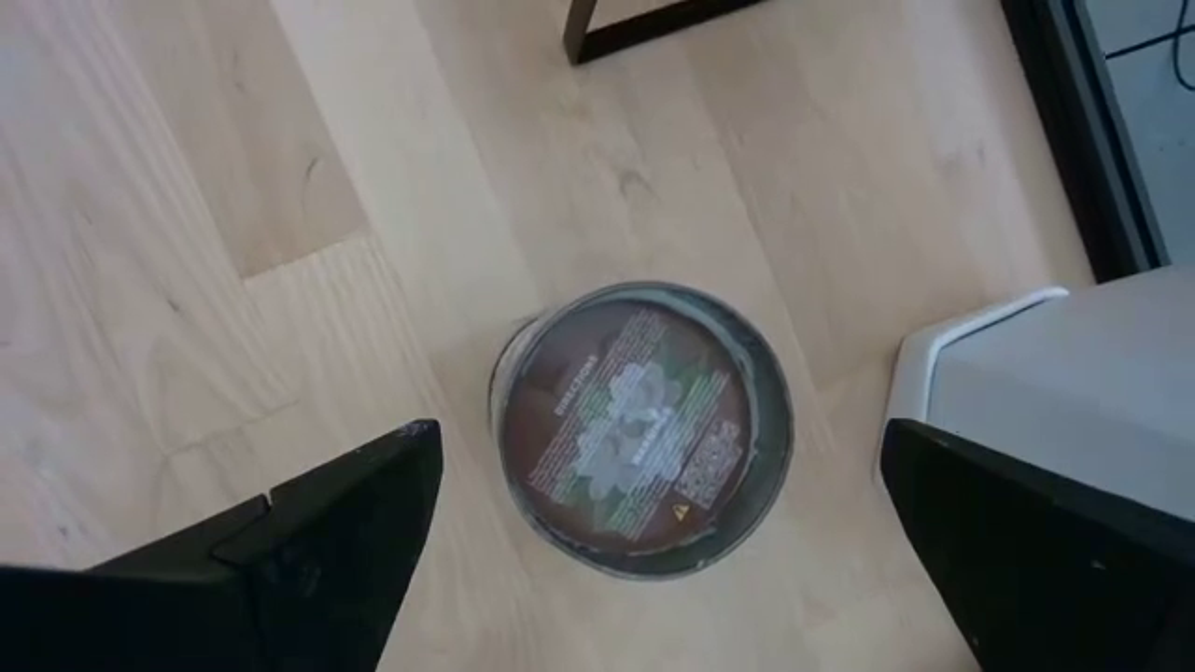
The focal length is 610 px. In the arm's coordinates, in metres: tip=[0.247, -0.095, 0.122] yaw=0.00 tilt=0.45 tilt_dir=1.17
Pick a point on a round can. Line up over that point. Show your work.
Round can: pixel (641, 411)
Going straight down, the gripper lands at: (605, 422)
Gap right in the image ≈ 0.009 m
Gap up in the image ≈ 0.003 m
Image right, in the arm's axes = (cos(yaw), sin(yaw)) = (cos(0.00), sin(0.00)) = (1.000, 0.000)
Image up, in the arm's axes = (-sin(yaw), cos(yaw)) = (0.000, 1.000)
Move = gap right · image right + gap up · image up = 0.009 · (1.000, 0.000) + 0.003 · (0.000, 1.000) = (0.009, 0.003) m
Goal = tip + move = (0.247, -0.095) + (0.009, 0.003) = (0.256, -0.092) m
Distance to move = √(0.009² + 0.003²) = 0.009 m
Already lined up (within 0.02 m)? 0.009 < 0.02, so yes
